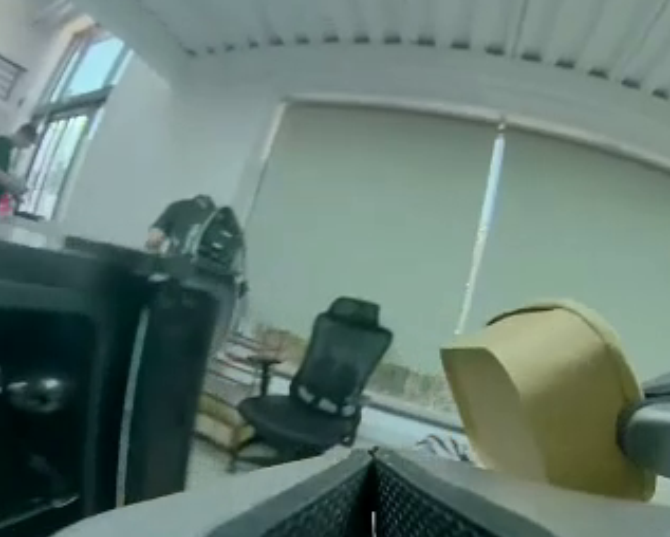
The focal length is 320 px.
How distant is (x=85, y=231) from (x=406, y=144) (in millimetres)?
3109

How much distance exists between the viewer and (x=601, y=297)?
1621mm

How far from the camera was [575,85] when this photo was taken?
159.8cm

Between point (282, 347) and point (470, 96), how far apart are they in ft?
6.807

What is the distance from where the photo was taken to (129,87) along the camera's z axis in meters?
2.893

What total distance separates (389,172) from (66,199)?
4003 millimetres

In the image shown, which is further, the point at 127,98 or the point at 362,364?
the point at 127,98

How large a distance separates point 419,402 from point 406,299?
0.671 meters

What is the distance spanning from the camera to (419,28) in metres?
1.765

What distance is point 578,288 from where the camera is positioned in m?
1.673

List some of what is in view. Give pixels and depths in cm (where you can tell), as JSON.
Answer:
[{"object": "office chair", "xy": [326, 366], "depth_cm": 172.1}, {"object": "container", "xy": [550, 398]}]

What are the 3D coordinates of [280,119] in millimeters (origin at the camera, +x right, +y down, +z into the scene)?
(-443, -1188, 2435)

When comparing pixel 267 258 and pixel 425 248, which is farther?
pixel 267 258

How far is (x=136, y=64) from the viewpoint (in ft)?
9.591

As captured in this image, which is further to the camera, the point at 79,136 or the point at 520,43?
the point at 79,136

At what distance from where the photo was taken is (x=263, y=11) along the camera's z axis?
6.276 ft

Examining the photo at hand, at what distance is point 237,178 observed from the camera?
2283 mm

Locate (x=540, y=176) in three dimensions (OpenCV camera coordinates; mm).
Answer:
(1324, -620, 1824)
